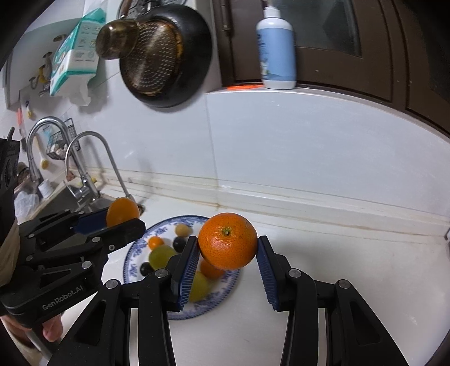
What gripper opening do I need for the bigger orange at <227, 238>?
Answer:
Approximately 3.8 centimetres.
Measure the blue-and-white plate at <138, 253> to the bigger orange at <227, 238>, straight line.
Answer:
Approximately 27.4 centimetres.
